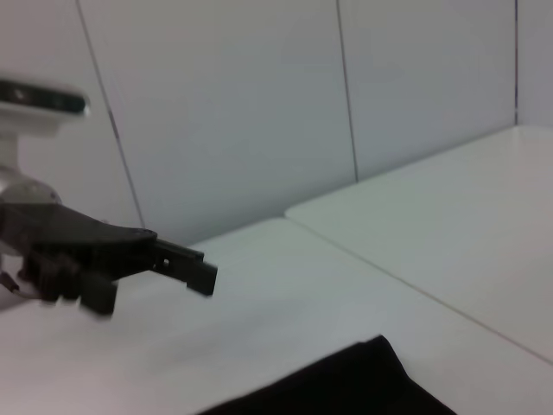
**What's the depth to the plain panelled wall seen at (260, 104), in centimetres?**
around 86.3 centimetres

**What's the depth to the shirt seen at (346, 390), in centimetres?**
around 45.8 centimetres

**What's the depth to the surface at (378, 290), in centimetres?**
around 60.6 centimetres

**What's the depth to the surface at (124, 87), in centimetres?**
around 76.7 centimetres

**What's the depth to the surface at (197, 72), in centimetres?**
around 80.4 centimetres

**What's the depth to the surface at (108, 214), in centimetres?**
around 80.8 centimetres

